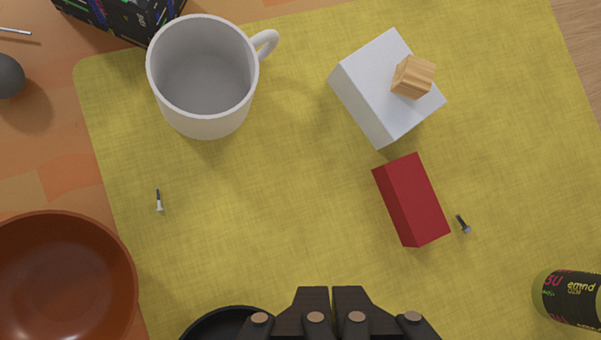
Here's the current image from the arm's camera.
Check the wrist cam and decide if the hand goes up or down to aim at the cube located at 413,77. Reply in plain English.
Going by the hand-eye camera, the hand must shift toward the cube located at 413,77 up.
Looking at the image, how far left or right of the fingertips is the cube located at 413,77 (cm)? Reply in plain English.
The left/right gap between the gripper fingers and the cube located at 413,77 measures 9.5 cm right.
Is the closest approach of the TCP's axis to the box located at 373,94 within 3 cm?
No
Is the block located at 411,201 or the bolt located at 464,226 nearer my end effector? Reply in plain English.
The jaws are nearer to one of the block located at 411,201 and the bolt located at 464,226, namely the block.
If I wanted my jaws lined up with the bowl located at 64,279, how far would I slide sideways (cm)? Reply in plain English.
Lining my fingers up with the bowl located at 64,279 takes a sideways move of 20.9 cm left.
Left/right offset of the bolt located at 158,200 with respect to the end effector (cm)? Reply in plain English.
Seen from the wrist camera, the bolt located at 158,200 is offset from the fingertips by 13.7 cm left.
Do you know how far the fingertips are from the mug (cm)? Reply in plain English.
Distance from the claw tips to the mug is estimated at 32.0 cm.
